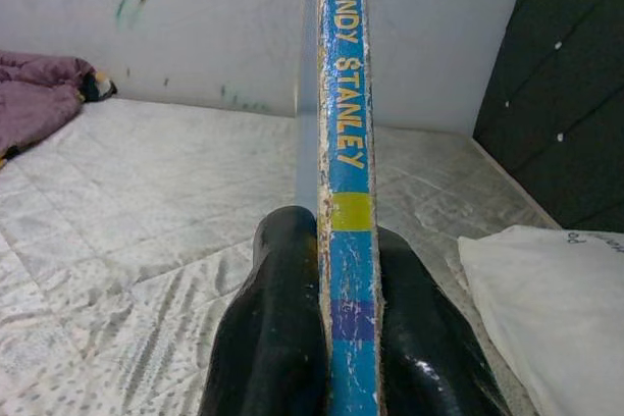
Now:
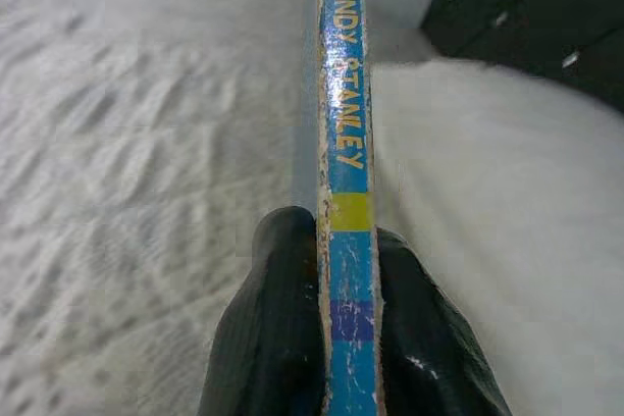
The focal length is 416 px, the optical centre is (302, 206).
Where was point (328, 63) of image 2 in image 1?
moved
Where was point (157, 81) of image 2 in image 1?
hidden
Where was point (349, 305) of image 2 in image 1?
moved
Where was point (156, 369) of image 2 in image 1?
out of view
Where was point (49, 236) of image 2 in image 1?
out of view
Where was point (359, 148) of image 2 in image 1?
moved
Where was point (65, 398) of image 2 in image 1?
out of view
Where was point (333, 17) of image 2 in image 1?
moved
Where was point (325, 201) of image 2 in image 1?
moved
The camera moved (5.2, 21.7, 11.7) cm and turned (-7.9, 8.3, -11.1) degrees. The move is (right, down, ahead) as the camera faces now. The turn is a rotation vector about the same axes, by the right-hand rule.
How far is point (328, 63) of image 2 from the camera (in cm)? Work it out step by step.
Match in image 1: it moved, so can't triangulate
Estimated depth: about 7.8 cm
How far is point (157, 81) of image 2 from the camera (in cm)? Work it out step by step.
Match in image 1: hidden, so can't triangulate
Estimated depth: about 49.2 cm
